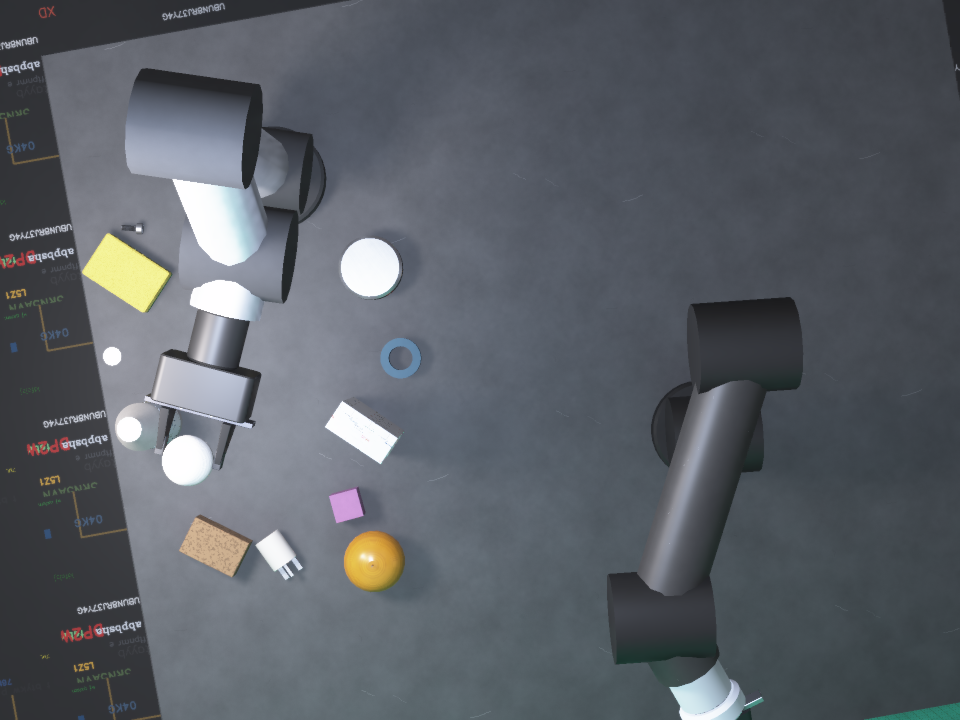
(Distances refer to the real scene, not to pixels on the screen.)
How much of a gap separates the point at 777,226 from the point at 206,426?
816 mm

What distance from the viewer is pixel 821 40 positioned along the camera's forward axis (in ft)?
6.902

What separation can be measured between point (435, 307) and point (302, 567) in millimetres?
393

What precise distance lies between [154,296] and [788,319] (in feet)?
2.849

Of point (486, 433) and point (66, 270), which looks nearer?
point (486, 433)

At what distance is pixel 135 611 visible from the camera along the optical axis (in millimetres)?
2865

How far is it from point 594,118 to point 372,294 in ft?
1.254

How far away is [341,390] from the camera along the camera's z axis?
2107 millimetres

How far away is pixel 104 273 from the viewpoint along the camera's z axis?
6.821ft

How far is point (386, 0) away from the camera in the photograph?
210.3 centimetres

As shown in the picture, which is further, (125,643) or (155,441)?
(125,643)

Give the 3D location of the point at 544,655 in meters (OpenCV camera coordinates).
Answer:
(0.087, 0.399, 2.110)

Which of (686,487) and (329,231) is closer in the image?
(686,487)

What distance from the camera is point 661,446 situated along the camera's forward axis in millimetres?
2073

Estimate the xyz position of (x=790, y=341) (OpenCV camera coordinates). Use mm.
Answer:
(331, -20, 1663)

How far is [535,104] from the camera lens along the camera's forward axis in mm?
2104

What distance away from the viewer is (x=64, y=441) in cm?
286.3
